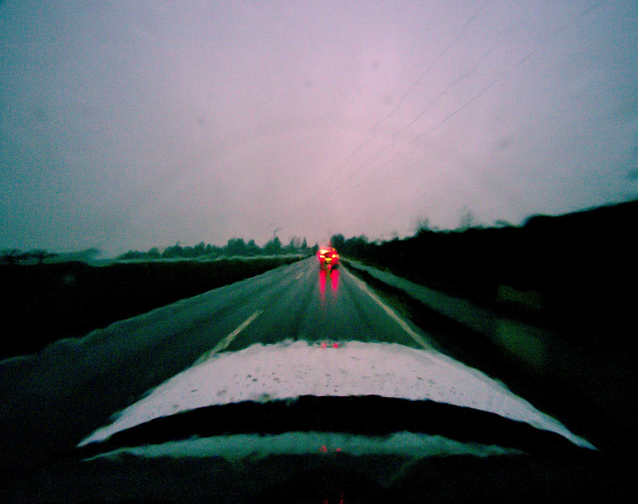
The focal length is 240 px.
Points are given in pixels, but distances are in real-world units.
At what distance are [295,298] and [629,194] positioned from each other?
21.0m

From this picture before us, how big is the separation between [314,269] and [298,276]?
7125 mm

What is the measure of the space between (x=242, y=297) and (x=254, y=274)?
1225 centimetres

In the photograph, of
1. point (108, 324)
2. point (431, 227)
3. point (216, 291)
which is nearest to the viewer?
point (108, 324)

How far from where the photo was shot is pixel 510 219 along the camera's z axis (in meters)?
23.2

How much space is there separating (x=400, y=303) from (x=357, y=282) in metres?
4.81

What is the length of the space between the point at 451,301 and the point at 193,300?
30.9 feet

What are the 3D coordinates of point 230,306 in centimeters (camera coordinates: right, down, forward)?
(-281, 167, 725)

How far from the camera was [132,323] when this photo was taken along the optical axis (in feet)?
19.7

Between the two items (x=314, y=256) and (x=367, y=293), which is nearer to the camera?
(x=367, y=293)

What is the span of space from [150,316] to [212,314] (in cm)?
201

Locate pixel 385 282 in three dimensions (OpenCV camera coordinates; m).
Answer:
(3.12, 1.61, 12.02)

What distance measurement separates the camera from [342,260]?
73.4 feet

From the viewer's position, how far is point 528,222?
745 inches

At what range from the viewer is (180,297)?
1022cm

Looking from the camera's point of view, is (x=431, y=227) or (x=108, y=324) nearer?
(x=108, y=324)

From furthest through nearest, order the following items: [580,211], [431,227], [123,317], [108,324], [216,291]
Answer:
1. [431,227]
2. [580,211]
3. [216,291]
4. [123,317]
5. [108,324]

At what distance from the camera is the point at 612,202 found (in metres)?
13.0

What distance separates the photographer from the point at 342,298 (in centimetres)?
786

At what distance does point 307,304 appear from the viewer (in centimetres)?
711

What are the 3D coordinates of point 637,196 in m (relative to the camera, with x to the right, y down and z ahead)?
(21.36, -3.64, 16.25)

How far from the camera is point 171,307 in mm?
7899

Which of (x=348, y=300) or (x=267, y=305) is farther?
(x=348, y=300)
